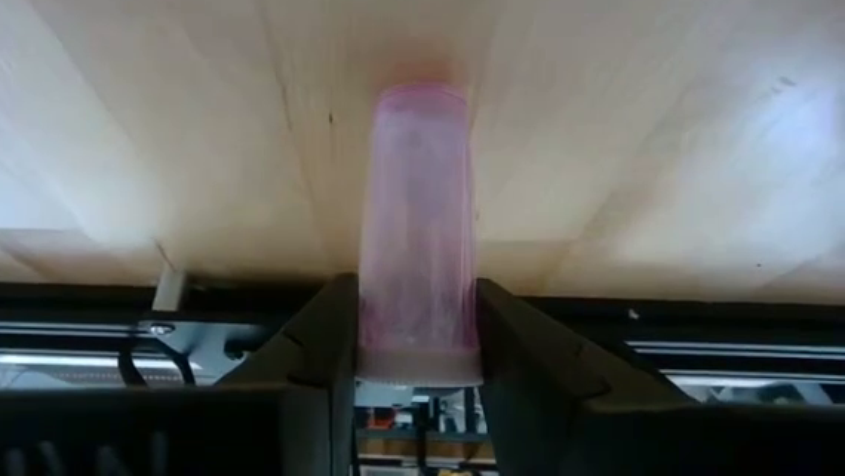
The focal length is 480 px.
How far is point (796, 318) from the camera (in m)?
0.219
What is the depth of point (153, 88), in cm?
10.3
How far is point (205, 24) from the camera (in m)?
0.088
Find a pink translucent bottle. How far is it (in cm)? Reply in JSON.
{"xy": [418, 341], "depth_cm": 8.3}
